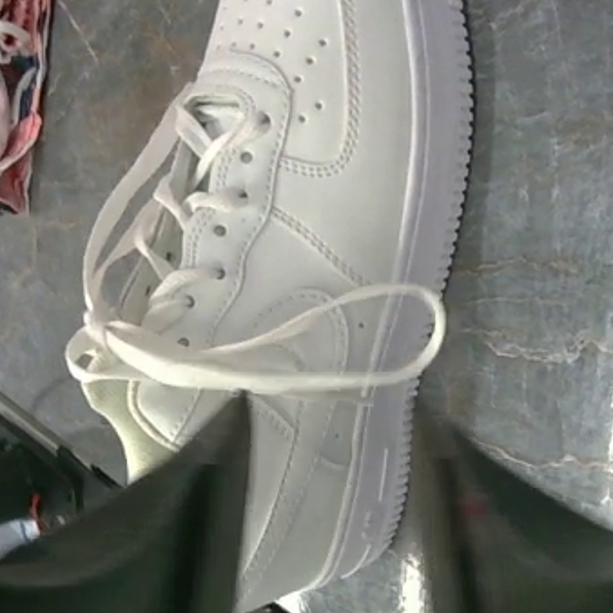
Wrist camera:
* **the shoe at <285, 209> distance (gripper tips):** 104 millimeters
